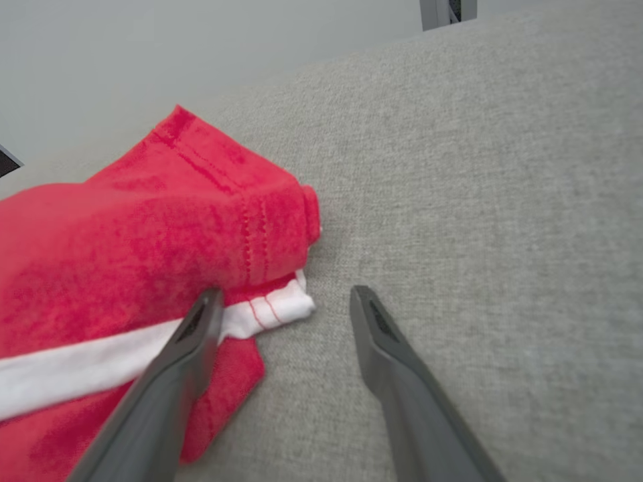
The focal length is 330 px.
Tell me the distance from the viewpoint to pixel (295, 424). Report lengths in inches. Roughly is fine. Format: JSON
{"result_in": 3}
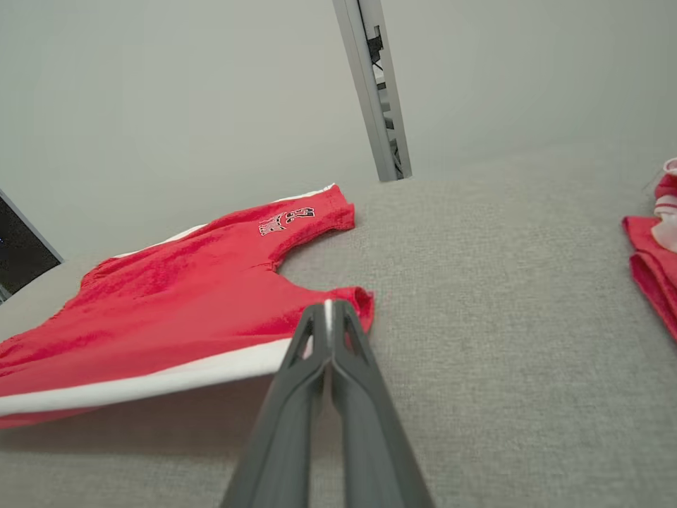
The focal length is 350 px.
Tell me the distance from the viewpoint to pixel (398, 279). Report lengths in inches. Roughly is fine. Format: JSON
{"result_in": 10}
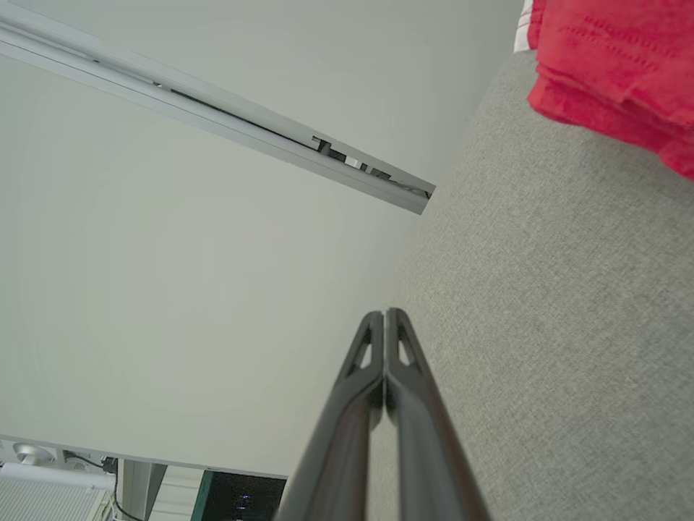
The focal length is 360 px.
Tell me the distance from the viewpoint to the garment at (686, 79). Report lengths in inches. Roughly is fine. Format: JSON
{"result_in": 4}
